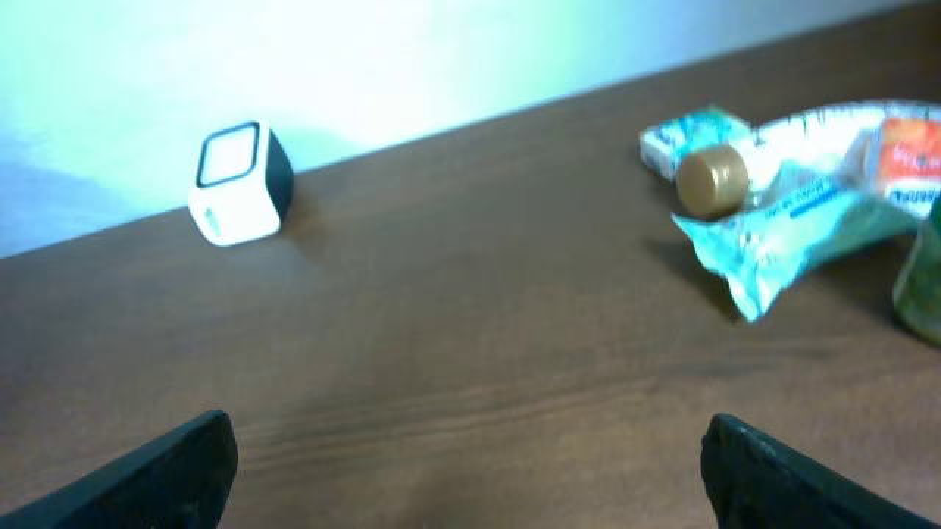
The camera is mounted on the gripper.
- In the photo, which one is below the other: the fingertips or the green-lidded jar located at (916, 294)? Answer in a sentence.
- In the photo, the fingertips are below the green-lidded jar located at (916, 294).
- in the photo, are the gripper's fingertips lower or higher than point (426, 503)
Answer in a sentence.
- The gripper's fingertips are higher in the photo.
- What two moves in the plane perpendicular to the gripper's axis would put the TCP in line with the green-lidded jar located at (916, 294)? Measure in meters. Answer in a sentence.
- The sideways and vertical offset from the gripper's axis to the green-lidded jar located at (916, 294) is 0.236 meters to the right and 0.047 meters down.
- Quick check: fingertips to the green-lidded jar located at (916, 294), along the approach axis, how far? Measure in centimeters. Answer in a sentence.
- Counting only the direction the gripper points, the green-lidded jar located at (916, 294) is ahead of the jaw tips by 14.9 centimeters.
